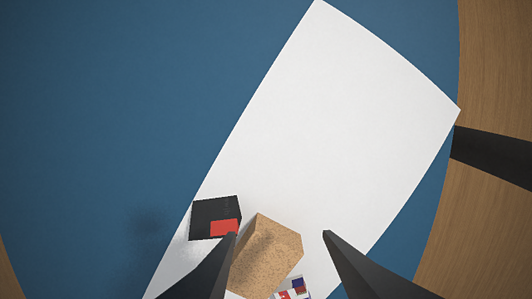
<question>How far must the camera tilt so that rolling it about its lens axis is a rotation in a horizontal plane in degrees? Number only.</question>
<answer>11</answer>
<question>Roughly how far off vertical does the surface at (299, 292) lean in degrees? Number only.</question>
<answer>90</answer>
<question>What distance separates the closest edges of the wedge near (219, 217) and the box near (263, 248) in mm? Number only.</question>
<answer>12</answer>
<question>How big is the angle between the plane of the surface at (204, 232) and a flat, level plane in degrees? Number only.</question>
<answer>57</answer>
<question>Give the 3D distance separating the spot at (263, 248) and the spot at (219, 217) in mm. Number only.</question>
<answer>60</answer>
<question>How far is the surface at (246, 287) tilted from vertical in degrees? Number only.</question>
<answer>90</answer>
